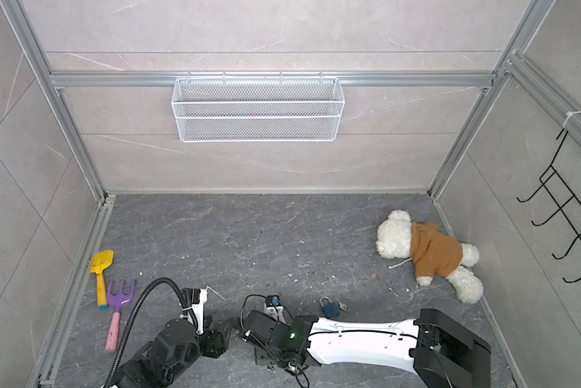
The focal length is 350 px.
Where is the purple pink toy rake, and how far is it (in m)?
(122, 299), 0.957 m
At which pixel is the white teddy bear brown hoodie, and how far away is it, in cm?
(432, 252), 97.8 cm
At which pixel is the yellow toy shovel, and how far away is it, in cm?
(102, 260), 103.3 cm
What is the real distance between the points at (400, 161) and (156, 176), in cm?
84.0
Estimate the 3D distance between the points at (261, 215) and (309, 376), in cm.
52.4
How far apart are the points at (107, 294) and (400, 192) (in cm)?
102.6
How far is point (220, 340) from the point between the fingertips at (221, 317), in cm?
9.2
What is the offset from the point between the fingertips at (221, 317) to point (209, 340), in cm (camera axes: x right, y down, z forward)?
-1.5, 1.8, -10.4
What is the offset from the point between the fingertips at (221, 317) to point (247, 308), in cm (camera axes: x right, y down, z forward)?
5.8, 1.5, 14.4
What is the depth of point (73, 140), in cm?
106.0
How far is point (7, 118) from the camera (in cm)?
79.9
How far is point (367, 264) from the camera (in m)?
1.05
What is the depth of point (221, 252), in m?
1.08
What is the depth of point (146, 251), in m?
1.08
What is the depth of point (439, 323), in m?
0.48
